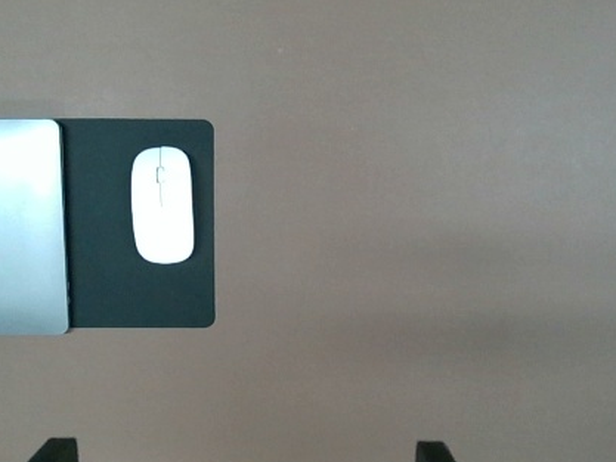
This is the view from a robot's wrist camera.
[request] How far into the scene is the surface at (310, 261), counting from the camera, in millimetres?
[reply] Its depth is about 581 millimetres.
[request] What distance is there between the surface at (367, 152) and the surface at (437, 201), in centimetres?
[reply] They're about 8.8 centimetres apart.
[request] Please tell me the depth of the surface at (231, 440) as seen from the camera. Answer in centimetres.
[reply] It's roughly 59.1 centimetres from the lens.
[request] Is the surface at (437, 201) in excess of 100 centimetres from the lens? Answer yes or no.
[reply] No
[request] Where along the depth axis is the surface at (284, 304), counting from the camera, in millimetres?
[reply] About 583 millimetres from the camera.
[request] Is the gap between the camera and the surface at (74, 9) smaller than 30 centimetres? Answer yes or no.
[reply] No
